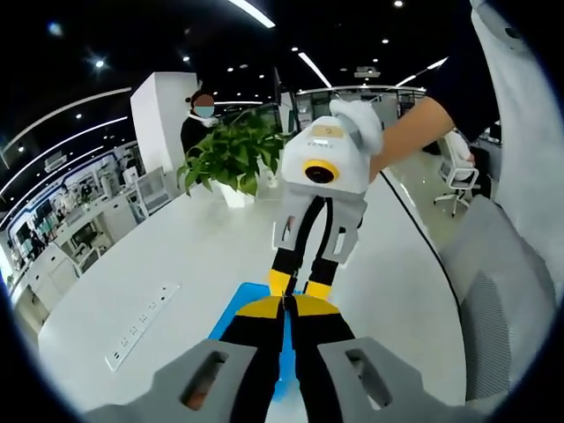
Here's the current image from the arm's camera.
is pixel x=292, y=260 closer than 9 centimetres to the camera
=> no
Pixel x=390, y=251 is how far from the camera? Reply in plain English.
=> Estimated at 35.3 centimetres.
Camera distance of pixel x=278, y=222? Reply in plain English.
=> It's roughly 18.3 centimetres from the lens.
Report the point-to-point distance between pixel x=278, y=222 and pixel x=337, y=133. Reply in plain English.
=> The distance is about 10.1 centimetres.
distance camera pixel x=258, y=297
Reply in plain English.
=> Somewhere near 29.1 centimetres.
